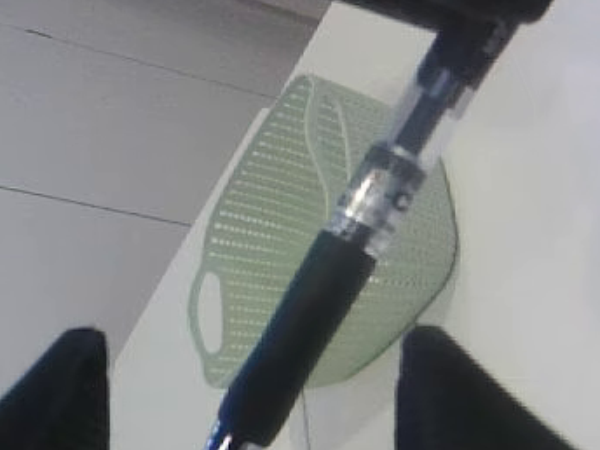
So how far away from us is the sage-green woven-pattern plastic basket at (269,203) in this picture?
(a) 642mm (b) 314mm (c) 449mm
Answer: a
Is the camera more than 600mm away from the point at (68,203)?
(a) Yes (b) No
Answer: a
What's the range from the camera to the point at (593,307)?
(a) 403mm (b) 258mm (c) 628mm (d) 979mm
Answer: a
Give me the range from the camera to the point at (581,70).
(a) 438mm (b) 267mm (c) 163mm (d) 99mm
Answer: a
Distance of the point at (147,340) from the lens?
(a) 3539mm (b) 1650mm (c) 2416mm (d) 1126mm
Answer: d
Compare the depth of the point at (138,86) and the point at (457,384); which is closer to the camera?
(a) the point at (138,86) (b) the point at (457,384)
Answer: b
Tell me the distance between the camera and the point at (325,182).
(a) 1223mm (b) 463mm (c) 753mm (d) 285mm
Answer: b
